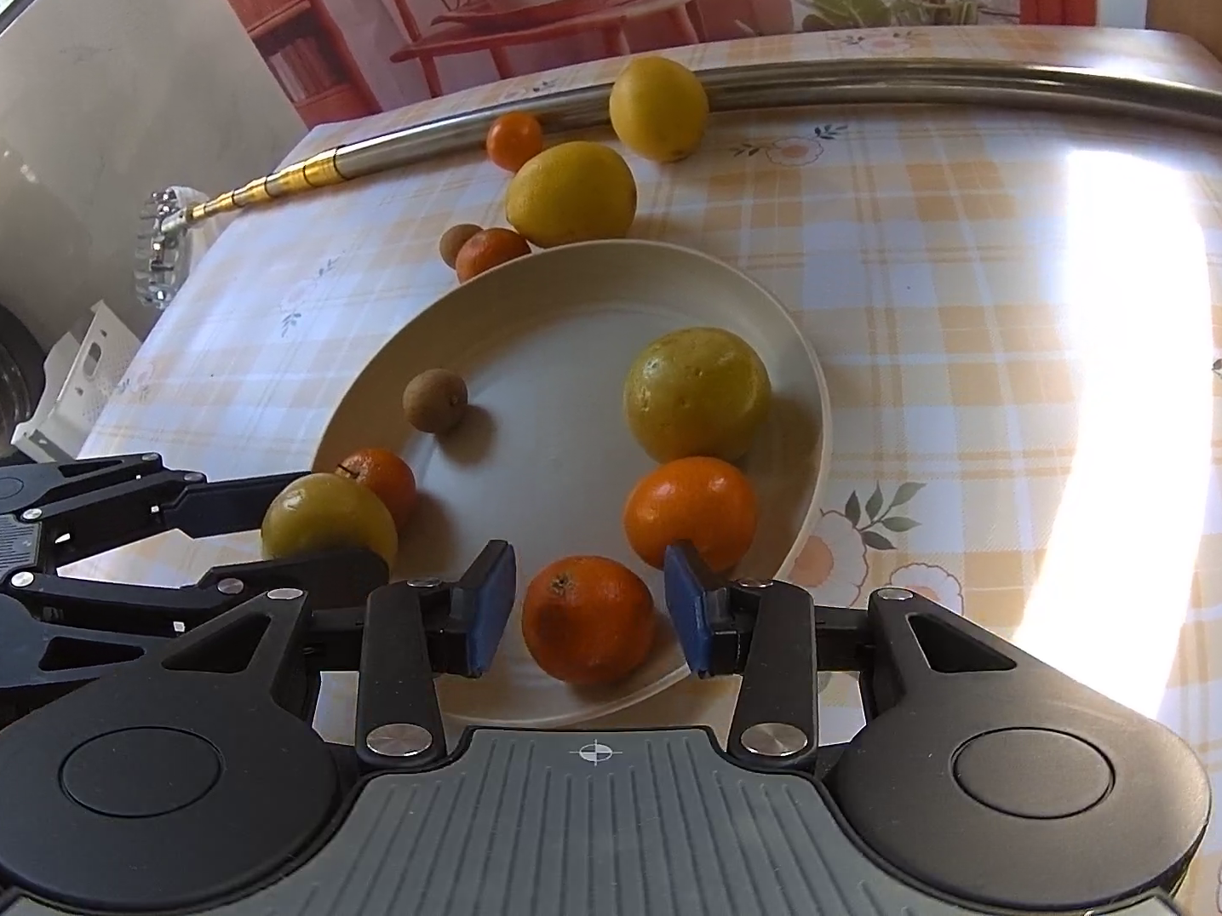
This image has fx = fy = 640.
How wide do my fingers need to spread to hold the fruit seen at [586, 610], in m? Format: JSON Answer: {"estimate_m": 0.031}
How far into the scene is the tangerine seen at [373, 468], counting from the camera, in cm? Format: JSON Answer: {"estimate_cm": 22.7}
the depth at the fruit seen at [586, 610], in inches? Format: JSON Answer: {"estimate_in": 5.3}
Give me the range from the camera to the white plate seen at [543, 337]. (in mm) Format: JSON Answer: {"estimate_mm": 274}
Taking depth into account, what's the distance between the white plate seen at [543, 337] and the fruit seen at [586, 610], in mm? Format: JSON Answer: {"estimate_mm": 160}
